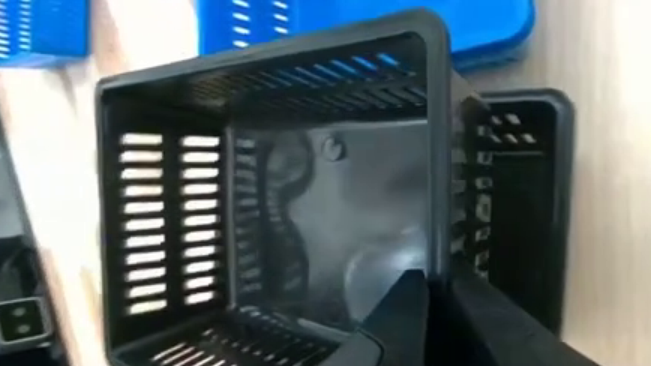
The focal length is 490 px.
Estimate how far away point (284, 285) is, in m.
0.19
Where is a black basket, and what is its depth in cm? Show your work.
Position in the image: (302, 150)
Edge pixels: (104, 252), (547, 155)
Size in pixels = √((547 − 104)² + (252 − 155)²) = 453 px
Real size ≈ 16.1 cm
Depth = focal length × real size ÷ size in pixels = 490 × 16.1 ÷ 453 = 17.4 cm
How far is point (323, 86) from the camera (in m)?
0.14
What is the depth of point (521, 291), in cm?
14.8
